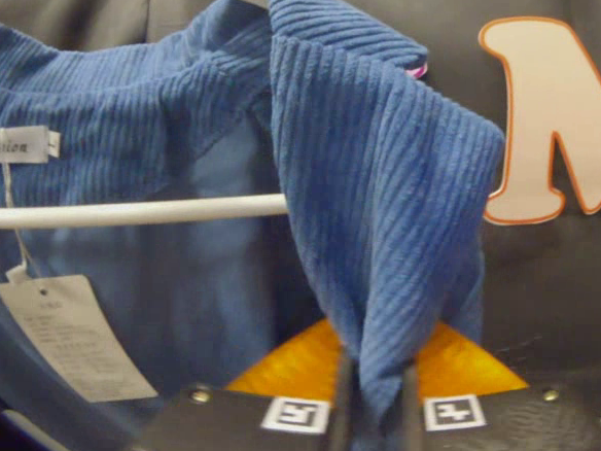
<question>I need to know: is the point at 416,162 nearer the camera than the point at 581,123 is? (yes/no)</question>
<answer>yes</answer>
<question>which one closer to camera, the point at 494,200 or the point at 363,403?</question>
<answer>It's the point at 363,403.</answer>
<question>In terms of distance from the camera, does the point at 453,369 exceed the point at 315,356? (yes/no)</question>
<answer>no</answer>
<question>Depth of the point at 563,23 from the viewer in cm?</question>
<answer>Depth: 21.7 cm.</answer>
